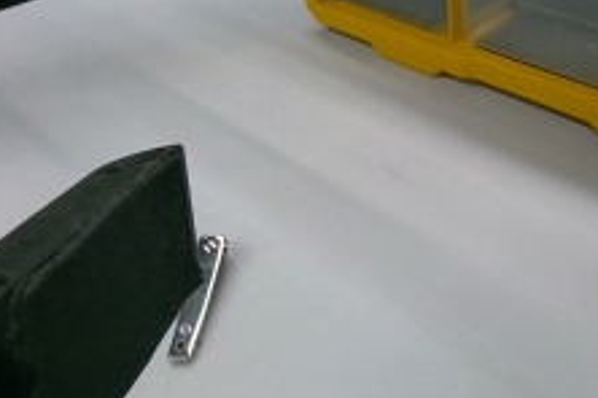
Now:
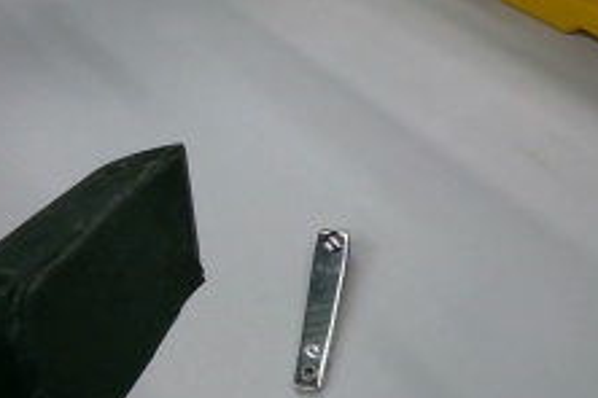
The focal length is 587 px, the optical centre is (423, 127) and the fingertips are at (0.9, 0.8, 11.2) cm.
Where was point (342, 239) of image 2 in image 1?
[218, 242]
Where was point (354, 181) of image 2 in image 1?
[239, 202]
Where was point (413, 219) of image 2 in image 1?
[286, 226]
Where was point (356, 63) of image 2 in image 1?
[253, 113]
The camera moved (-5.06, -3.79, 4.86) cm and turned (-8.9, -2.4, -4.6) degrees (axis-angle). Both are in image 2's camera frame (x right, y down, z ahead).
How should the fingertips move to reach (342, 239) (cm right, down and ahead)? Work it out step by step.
In image 1: (218, 242)
Lens distortion: small
Corrected for the turn = (218, 242) rotated by (8.9, 2.4, 4.6) degrees = (244, 133)
Disparity in y = 133 - 239 = -106 px
Pixels from centre = 133 - 127 = 6 px
Depth = (focal length * move down - pixels from centre * move ahead) / disparity = (587 * (-3.79) - 6 * 4.86) / (-106) = (-2224.73 - 29.16) / (-106) = -2253.89 / (-106) = 21.3 cm
Right of the camera = (x - centre x) * depth / focal length = (342 - 423) * 21.3 / 587 = -2.9 cm
Down from the camera = (y - centre y) * depth / focal length = (239 - 127) * 21.3 / 587 = 4.1 cm
Offset = (right, down, depth) - fingertips = (-2.9, 4.1, 21.3) - (0.9, 0.8, 11.2) = (-3.8, 3.3, 10.1) cm
Would the fingertips close on that exact spot? no
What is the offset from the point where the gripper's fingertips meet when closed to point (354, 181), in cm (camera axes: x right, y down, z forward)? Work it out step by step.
In image 1: (239, 202)
Lens distortion: small
Corrected for the turn = (239, 202) rotated by (8.9, 2.4, 4.6) degrees = (265, 96)
Disparity in x = 265 - 354 = -89 px
Pixels from centre = 265 - 423 = -158 px
Depth = (focal length * move right - pixels from centre * move ahead) / disparity = (587 * (-5.06) - (-158) * 4.86) / (-89) = (-2970.22 - (-767.88)) / (-89) = -2202.34 / (-89) = 24.7 cm
Right of the camera = (x - centre x) * depth / focal length = (354 - 423) * 24.7 / 587 = -2.9 cm
Down from the camera = (y - centre y) * depth / focal length = (181 - 127) * 24.7 / 587 = 2.3 cm
Offset = (right, down, depth) - fingertips = (-2.9, 2.3, 24.7) - (0.9, 0.8, 11.2) = (-3.8, 1.5, 13.5) cm
Would the fingertips close on that exact spot? no
